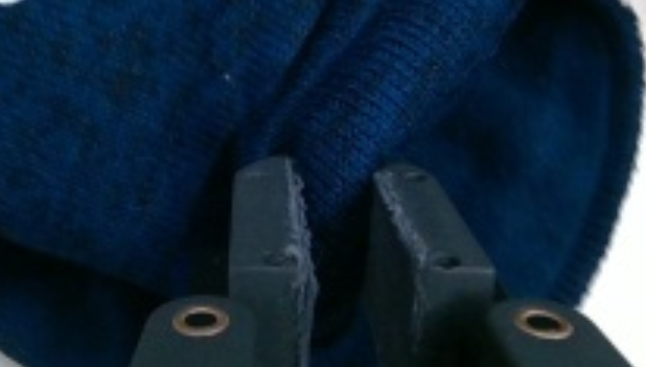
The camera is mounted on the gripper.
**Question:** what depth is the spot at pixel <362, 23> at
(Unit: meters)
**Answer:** The camera is 0.127 m from the spot at pixel <362, 23>.

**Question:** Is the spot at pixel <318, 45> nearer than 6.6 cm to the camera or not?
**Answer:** no

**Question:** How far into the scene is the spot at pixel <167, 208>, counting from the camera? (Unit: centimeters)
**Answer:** The camera is 11.6 cm from the spot at pixel <167, 208>.

